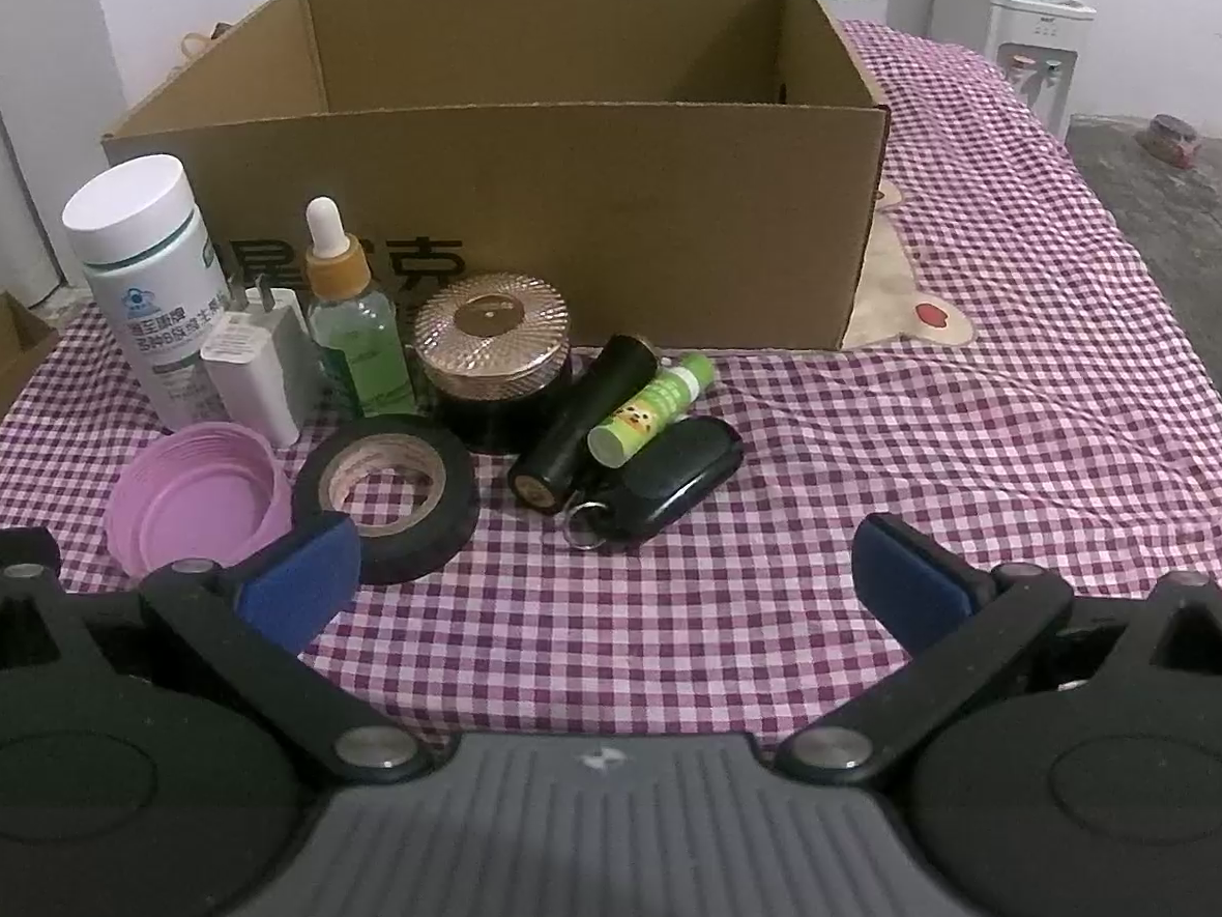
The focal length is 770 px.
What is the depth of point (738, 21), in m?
0.458
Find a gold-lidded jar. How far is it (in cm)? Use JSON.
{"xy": [496, 353], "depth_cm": 28.4}
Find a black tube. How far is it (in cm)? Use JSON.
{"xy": [584, 421], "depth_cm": 29.1}
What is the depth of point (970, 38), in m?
1.389
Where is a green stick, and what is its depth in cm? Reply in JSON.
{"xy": [651, 410], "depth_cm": 29.3}
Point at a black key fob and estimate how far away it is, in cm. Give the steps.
Location: (677, 478)
Edge pixels: (592, 535), (732, 427)
Size in the image = √((732 - 592)² + (535 - 427)²) = 177 px
Real size ≈ 6.9 cm
Distance = focal length × real size / size in the image = 770 × 6.9 / 177 = 30.0 cm
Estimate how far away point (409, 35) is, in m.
0.468
